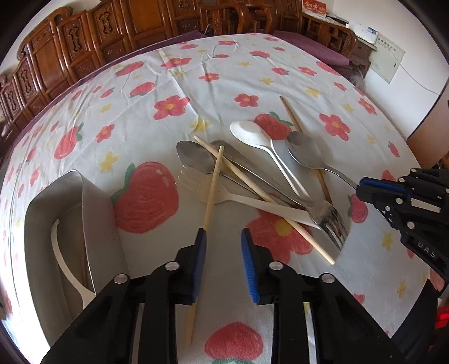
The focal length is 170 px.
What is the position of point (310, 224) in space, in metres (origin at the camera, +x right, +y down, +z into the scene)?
(0.075, 0.030, 0.135)

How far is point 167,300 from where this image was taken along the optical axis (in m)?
0.056

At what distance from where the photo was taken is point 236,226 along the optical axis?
14.8 cm

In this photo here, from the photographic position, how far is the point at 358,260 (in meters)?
0.127

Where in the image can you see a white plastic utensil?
(63, 264)

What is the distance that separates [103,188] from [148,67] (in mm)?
314

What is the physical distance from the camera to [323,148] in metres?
0.185

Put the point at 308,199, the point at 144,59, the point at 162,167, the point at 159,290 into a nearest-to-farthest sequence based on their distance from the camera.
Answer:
the point at 159,290, the point at 308,199, the point at 162,167, the point at 144,59

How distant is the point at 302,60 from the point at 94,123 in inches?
18.88

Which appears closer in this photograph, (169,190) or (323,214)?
(323,214)

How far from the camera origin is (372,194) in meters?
0.115

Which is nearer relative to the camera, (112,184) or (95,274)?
(95,274)

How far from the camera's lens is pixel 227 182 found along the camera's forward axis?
0.543 ft

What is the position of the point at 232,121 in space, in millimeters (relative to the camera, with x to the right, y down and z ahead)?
(10, -85, 201)

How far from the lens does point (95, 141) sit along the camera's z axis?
198 millimetres

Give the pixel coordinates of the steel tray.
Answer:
(42,224)

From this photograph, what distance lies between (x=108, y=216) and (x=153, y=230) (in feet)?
0.157

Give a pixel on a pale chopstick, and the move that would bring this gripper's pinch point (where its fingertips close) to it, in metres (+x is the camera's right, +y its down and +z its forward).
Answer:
[211,190], offset (-0.011, -0.035, 0.028)

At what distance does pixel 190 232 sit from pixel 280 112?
7.38 inches

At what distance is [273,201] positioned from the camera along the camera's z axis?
0.153 metres
